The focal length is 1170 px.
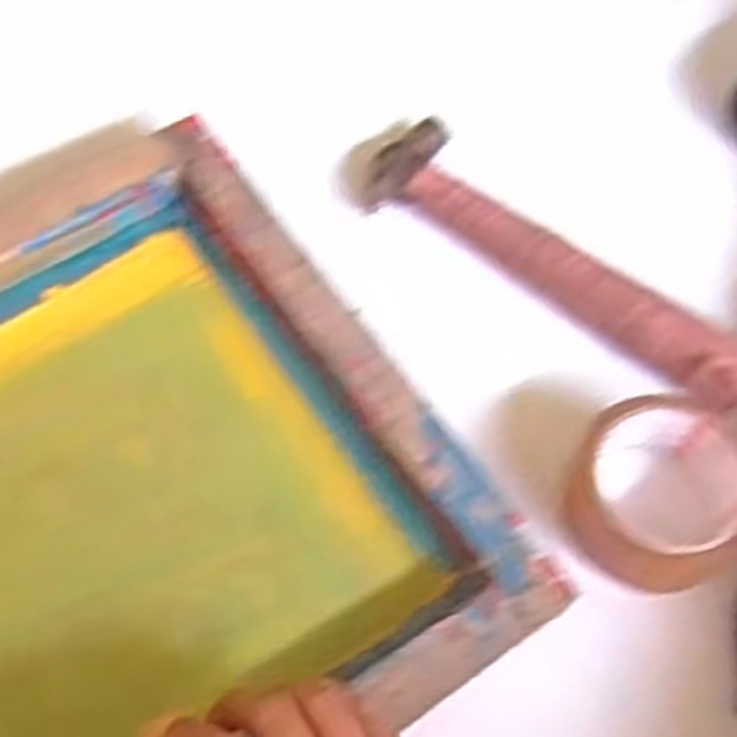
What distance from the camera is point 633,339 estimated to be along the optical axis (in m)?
0.684

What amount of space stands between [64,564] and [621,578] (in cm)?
29.2

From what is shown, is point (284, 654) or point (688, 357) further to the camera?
point (688, 357)

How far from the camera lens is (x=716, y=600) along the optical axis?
609 mm

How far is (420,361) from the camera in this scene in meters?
0.705

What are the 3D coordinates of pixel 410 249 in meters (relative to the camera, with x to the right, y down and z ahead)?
(0.025, -0.073, 0.713)

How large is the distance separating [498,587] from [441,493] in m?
0.055

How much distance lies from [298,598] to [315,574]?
0.016m

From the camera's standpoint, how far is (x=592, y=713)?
615 mm

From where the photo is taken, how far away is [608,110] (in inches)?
30.17

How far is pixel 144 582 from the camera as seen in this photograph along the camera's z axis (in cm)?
60.9

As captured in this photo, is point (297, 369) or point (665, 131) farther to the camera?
point (665, 131)

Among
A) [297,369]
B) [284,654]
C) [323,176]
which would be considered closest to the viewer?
[284,654]

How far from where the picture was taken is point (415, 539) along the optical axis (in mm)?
620

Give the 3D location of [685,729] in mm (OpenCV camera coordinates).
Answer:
(158, 180, 601)

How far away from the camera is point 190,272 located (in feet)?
2.229

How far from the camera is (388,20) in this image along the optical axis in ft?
2.647

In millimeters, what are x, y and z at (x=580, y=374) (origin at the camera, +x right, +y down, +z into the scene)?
(123, 3, 684)

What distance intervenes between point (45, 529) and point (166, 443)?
80 millimetres

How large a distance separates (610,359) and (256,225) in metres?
0.219

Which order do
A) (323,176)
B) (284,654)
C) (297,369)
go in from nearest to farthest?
(284,654), (297,369), (323,176)

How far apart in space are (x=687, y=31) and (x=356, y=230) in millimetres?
282
